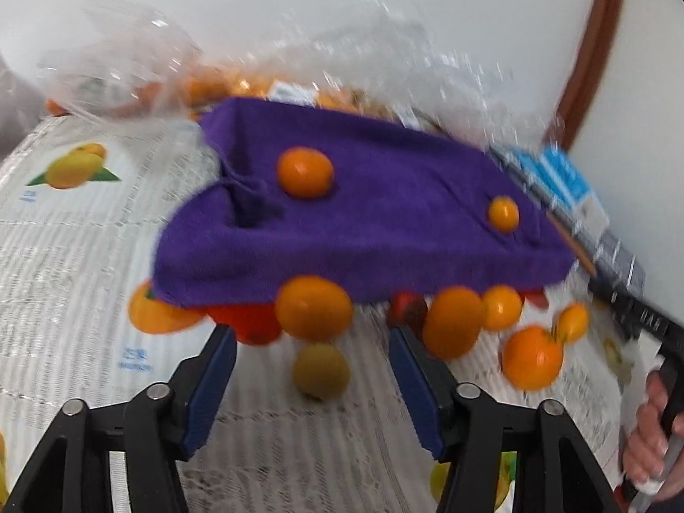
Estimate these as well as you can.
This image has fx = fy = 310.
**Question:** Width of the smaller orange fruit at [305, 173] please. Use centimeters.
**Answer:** Around 4.0 centimeters across.

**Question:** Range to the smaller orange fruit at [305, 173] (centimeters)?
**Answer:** Looks like 20.8 centimeters.

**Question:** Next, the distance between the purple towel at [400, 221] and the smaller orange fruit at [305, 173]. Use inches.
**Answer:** ~3.3 inches

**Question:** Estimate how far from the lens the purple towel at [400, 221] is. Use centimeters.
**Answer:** Looks like 23.6 centimeters.

